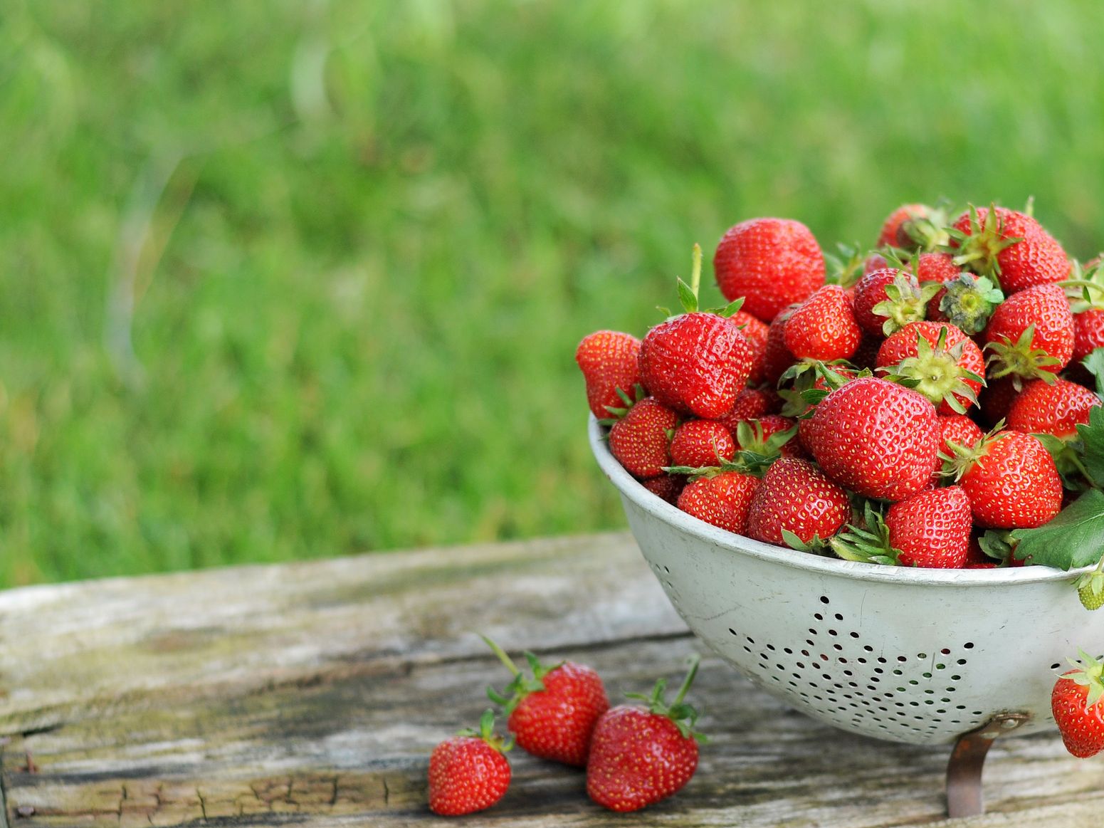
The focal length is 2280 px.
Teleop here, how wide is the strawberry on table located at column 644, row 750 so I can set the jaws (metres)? about 0.037 m
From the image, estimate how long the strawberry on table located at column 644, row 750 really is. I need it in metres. about 0.060 m
